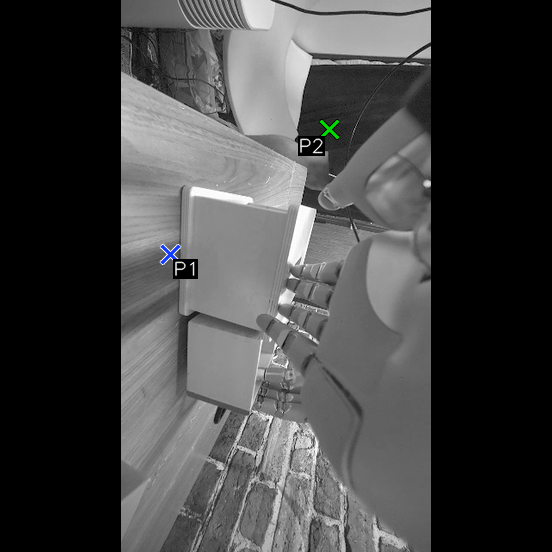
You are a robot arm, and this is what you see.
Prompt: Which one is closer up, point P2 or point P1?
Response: point P1

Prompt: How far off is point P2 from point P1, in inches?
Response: 91.5 inches

